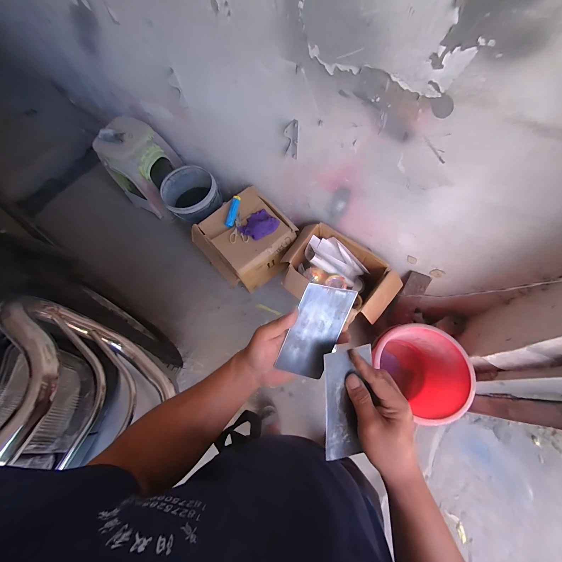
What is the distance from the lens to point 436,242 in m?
0.94

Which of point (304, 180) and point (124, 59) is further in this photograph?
point (124, 59)

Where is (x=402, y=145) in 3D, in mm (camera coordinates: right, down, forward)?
(366, -410, 735)

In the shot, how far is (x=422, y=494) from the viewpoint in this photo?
0.26 m

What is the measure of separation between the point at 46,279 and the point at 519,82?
141.5cm

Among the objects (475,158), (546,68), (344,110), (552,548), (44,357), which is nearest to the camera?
(44,357)

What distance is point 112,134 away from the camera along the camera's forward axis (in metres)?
1.28

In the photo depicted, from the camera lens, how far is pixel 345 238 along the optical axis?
1.20 metres

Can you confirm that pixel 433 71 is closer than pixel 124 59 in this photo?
Yes

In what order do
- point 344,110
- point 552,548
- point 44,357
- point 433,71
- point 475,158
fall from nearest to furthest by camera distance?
1. point 44,357
2. point 433,71
3. point 475,158
4. point 344,110
5. point 552,548

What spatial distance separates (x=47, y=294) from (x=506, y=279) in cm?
158.2

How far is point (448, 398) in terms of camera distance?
3.243ft

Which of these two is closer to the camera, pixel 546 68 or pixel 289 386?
pixel 546 68

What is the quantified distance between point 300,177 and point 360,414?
1041 mm

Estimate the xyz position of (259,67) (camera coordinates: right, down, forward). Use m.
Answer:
(-0.076, -0.742, 0.845)

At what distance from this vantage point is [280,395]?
127.5cm

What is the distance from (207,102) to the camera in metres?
1.19

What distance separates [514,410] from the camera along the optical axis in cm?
87.3

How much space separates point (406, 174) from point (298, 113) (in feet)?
1.44

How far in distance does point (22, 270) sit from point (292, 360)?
888 mm

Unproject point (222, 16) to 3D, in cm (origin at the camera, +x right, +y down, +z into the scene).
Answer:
(-18.8, -85.0, 78.2)

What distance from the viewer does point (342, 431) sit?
309mm

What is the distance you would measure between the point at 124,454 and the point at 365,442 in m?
0.28
